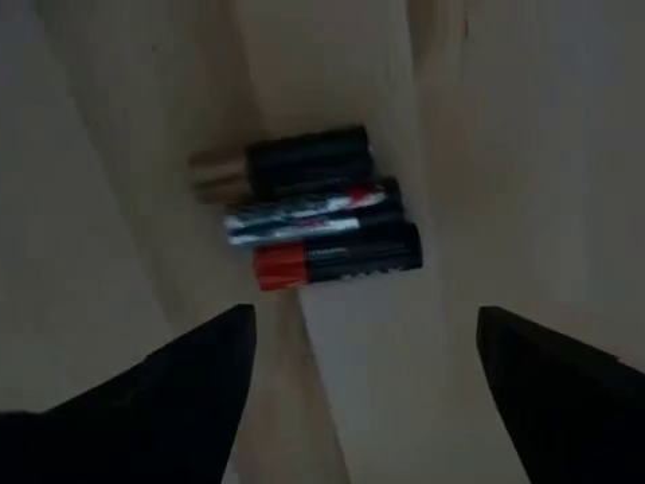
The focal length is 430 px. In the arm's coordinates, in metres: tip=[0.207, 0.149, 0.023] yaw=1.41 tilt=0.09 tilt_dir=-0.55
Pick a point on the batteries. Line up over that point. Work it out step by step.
Batteries: at (317, 225)
Spot straight below the gripper: (364, 268)
Error right in the image ~ -0.014 m
Error up in the image ~ 0.021 m
Image right, in the arm's axes = (cos(yaw), sin(yaw)) = (cos(1.41), sin(1.41)) = (0.160, 0.987)
Image up, in the arm's axes = (-sin(yaw), cos(yaw)) = (-0.987, 0.160)
Move = error right * image right + error up * image up = -0.014 * (0.160, 0.987) + 0.021 * (-0.987, 0.160) = (-0.023, -0.010) m
Goal = tip + move = (0.207, 0.149) + (-0.023, -0.010) = (0.184, 0.139) m
Distance to move = sqrt((-0.023)**2 + (-0.010)**2) = 0.025 m
Lined up to begin with (within 0.02 m)? 0.025 >= 0.02, so no
